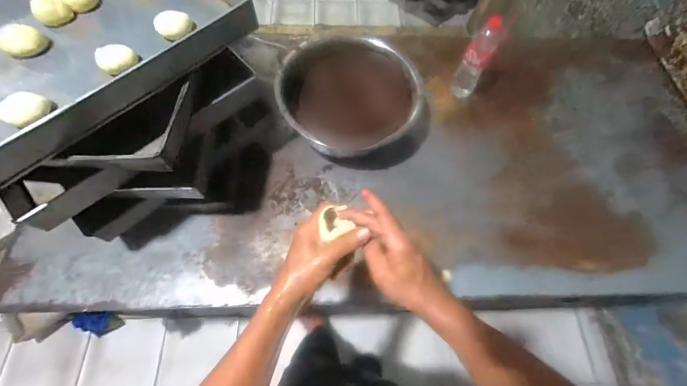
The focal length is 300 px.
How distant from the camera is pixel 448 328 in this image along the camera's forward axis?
0.337m

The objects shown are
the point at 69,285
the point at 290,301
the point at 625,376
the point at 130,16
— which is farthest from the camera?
the point at 625,376

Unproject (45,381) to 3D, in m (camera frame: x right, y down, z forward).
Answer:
(-1.251, 0.791, 1.255)

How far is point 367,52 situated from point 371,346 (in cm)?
122.4

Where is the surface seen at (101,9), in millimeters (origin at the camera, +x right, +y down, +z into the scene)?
(-447, -339, 554)

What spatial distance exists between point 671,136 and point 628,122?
0.109 m

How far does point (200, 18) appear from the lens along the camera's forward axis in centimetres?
57.2

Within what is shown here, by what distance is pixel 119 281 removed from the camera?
0.645 meters

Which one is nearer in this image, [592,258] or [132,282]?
[132,282]

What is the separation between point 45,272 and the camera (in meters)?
0.641

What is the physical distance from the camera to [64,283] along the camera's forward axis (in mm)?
639

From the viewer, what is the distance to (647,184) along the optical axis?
37.75 inches

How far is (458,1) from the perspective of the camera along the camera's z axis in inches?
81.16

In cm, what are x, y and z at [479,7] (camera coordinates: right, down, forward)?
(91.4, -124.5, 200.7)

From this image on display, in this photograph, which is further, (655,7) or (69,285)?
(655,7)

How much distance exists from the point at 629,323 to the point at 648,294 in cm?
17.7

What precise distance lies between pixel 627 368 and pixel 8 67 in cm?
206.9

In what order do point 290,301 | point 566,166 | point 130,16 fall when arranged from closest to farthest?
1. point 290,301
2. point 130,16
3. point 566,166

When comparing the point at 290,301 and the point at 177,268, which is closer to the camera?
the point at 290,301

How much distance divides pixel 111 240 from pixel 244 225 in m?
0.278

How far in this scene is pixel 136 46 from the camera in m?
0.530

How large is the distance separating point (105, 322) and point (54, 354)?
81.3 centimetres

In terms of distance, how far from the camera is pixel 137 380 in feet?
4.490
